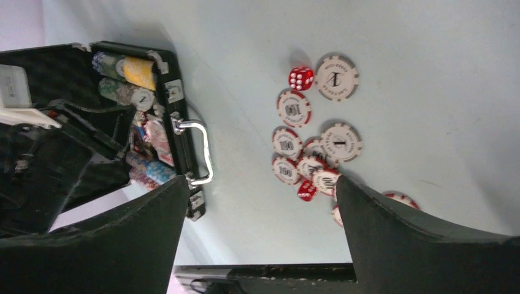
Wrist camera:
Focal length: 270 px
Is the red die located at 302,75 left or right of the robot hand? Right, I think.
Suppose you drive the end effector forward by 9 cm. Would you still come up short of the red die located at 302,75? yes
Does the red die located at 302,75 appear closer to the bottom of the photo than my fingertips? No.
